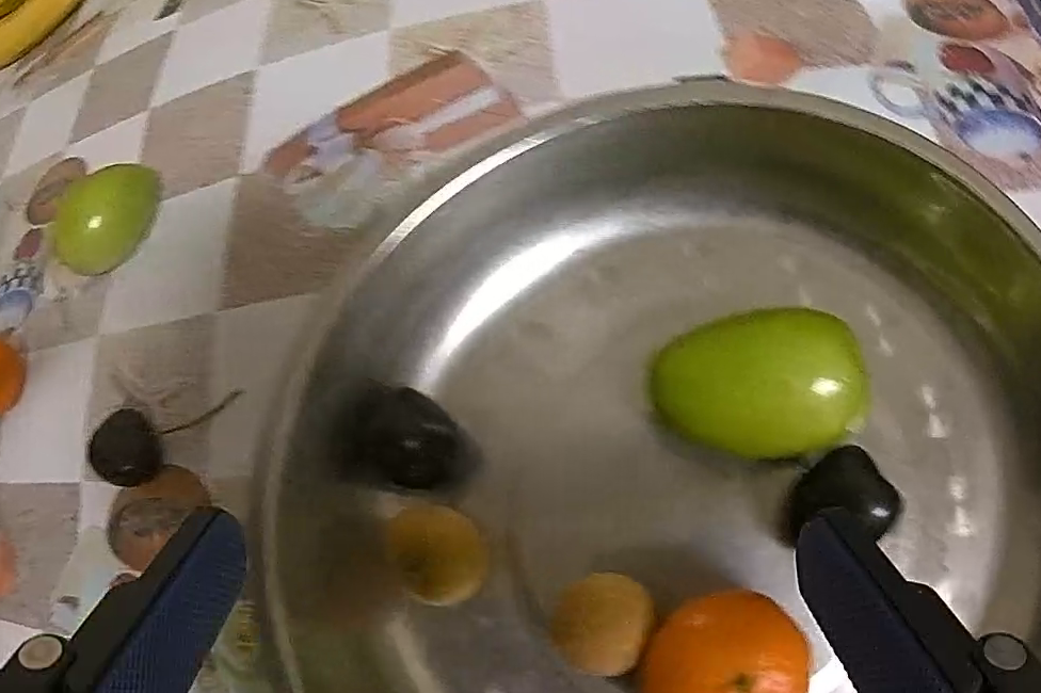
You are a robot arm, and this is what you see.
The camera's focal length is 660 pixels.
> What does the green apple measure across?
0.036 m.
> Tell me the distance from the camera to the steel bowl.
0.154 m.
